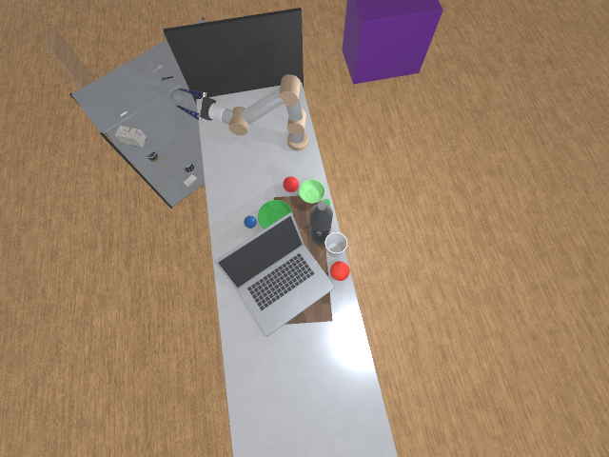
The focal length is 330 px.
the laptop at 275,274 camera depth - 1.38 m
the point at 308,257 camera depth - 1.40 m
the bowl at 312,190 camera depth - 1.52 m
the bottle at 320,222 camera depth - 1.21 m
